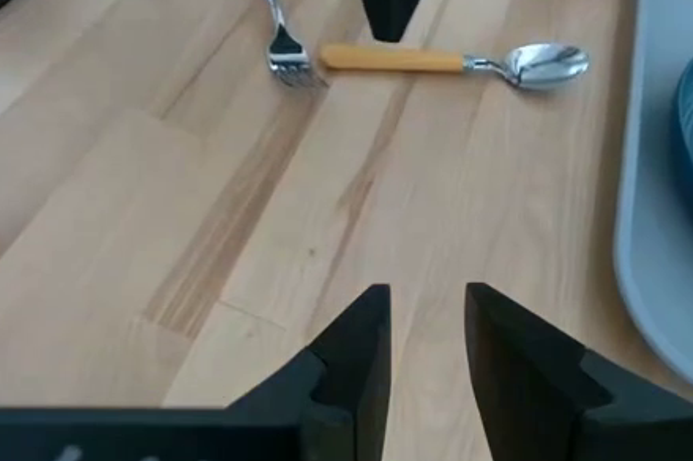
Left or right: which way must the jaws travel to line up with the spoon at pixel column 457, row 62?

The spoon at pixel column 457, row 62? right.

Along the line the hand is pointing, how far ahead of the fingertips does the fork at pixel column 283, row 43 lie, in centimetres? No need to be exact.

I'd say 23 cm.

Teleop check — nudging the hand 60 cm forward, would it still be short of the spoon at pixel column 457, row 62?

no

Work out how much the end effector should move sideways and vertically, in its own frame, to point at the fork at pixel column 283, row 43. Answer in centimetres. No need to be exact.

Move 7 cm left and 5 cm up.

